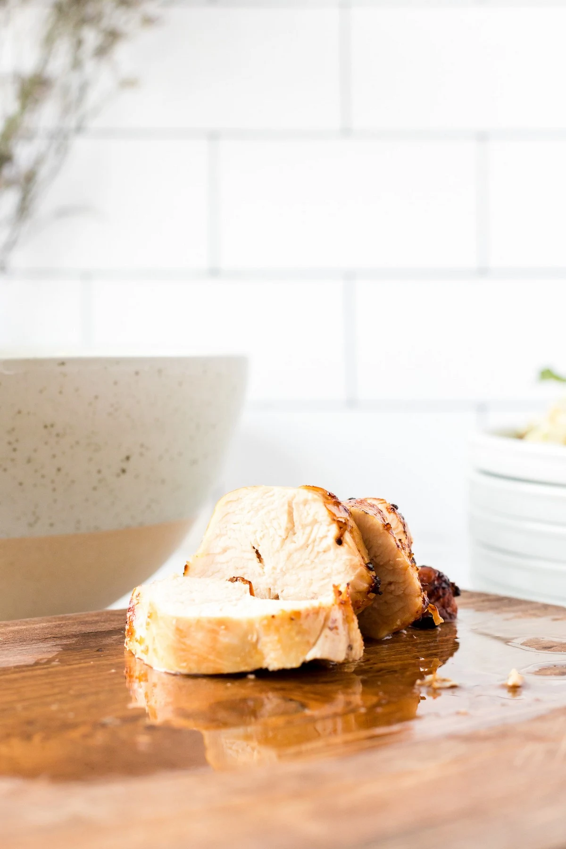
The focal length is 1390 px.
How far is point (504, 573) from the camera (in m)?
0.532
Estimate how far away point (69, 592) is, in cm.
48.2
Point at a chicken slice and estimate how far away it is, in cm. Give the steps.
Location: (236, 628)
Endpoints: (127, 623), (360, 633)
Span in pixels = √((360 - 127)² + (633 - 623)²) = 233 px
Physical span ≈ 6.5 cm
Distance = focal length × physical span / span in pixels = 1390 × 6.5 / 233 = 38.8 cm
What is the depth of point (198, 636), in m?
0.387
